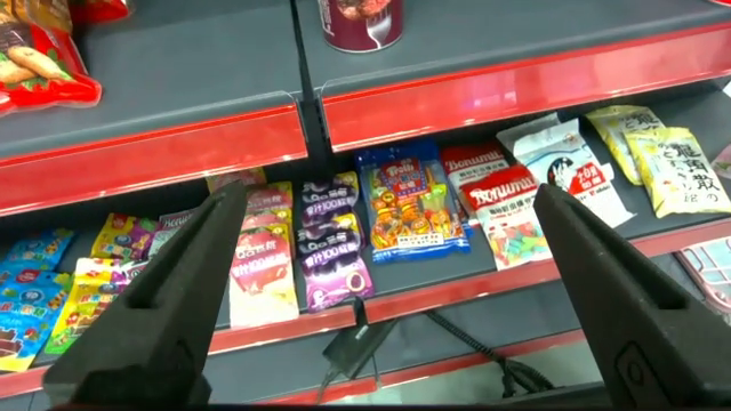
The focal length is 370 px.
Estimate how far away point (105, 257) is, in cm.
69.1
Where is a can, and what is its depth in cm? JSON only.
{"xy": [361, 22], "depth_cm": 26.9}
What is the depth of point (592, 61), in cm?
27.4
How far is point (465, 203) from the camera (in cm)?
66.8
